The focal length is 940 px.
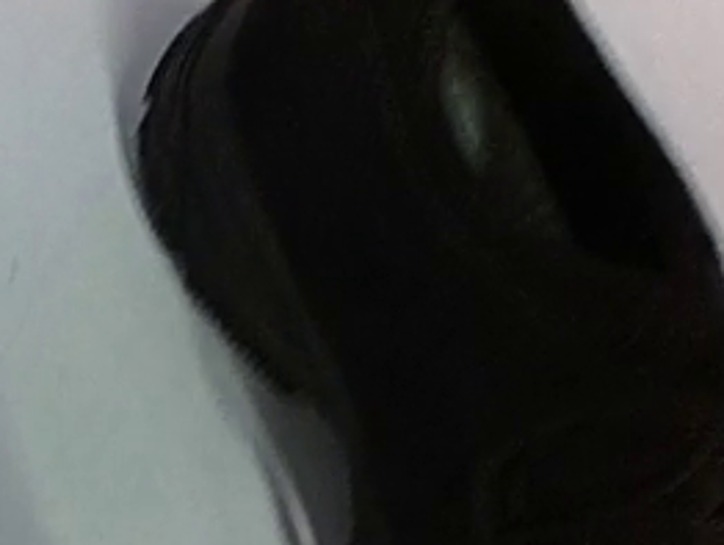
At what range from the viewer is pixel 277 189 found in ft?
0.63

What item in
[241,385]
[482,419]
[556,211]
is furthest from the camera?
[241,385]

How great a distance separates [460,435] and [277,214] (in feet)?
0.19

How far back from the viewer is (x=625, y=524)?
0.572 feet

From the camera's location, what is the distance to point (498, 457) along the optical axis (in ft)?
0.59

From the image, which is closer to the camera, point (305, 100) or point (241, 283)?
point (305, 100)

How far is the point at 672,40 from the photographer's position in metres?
0.35

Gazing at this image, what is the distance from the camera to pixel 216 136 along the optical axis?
0.20 m

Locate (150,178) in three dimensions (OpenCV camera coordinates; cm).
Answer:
(-5.2, -2.4, 23.0)

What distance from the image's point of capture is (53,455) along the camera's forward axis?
0.21 m

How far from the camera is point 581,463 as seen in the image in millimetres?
174

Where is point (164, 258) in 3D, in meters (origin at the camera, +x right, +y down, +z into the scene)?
(-0.050, -0.004, 0.235)

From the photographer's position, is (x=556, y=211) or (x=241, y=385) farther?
(x=241, y=385)

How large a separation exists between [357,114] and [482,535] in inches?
3.37

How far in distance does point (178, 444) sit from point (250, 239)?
2.20 inches

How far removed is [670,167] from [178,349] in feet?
0.41

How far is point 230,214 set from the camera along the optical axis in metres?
0.20

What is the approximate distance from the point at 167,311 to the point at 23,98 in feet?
0.23

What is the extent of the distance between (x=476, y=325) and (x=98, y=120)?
0.399 ft

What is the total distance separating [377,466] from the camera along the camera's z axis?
0.642 feet

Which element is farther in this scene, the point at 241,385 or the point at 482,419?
the point at 241,385

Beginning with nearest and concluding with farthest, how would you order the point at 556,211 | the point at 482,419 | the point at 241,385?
the point at 482,419 → the point at 556,211 → the point at 241,385

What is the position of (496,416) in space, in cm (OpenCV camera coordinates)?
(2.6, 2.7, 17.8)
